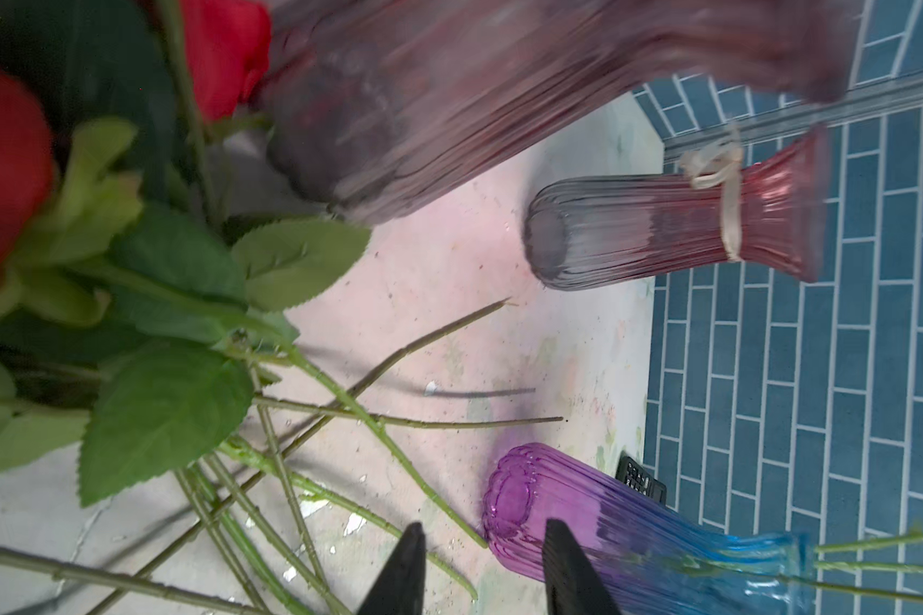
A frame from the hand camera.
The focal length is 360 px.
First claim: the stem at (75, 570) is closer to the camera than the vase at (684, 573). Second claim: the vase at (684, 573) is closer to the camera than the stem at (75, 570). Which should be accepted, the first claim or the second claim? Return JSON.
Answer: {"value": "the first claim"}
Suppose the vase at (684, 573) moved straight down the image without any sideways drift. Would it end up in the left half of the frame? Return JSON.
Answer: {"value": "no"}
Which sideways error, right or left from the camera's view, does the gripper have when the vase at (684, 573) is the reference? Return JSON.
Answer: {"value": "left"}
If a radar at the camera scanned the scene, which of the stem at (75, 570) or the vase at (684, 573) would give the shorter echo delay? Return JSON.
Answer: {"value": "the stem"}
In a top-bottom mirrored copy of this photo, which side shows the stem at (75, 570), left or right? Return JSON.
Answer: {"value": "left"}
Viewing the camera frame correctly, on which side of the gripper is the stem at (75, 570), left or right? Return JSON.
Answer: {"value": "left"}
